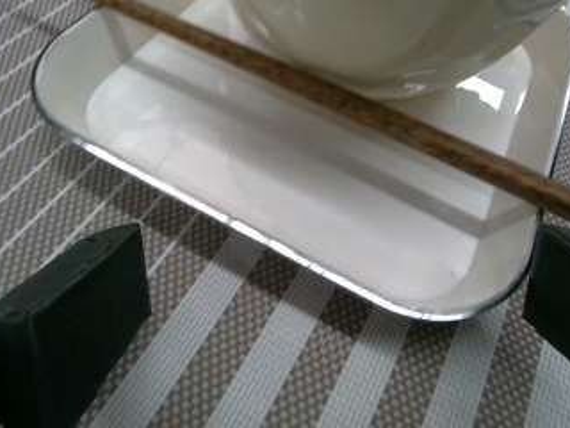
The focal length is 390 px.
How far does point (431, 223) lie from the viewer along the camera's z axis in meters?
0.116

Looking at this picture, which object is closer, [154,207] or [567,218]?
[567,218]

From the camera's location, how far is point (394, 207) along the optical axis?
11.9 cm

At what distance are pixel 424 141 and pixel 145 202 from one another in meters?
0.083

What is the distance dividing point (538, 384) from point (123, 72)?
161mm

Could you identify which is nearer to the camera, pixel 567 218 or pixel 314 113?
pixel 567 218

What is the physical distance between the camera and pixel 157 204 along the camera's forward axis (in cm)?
11.8

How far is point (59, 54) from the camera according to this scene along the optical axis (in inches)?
4.77

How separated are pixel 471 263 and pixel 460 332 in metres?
0.020

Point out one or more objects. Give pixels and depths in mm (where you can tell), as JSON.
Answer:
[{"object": "brown wooden chopstick", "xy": [423, 134], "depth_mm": 103}, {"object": "white square tray", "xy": [280, 241]}]

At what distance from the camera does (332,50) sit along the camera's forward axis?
101mm

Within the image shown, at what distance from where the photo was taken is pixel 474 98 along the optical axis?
14.1 cm

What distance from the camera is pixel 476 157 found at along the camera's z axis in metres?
0.100

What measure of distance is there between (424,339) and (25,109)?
14.6 cm

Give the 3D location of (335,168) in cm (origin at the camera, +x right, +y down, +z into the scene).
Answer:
(1.7, -1.5, 12.5)

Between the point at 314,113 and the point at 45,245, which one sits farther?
the point at 314,113

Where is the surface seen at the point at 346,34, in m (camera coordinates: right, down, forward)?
(0.015, -0.044, 0.094)

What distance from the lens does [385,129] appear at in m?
0.106
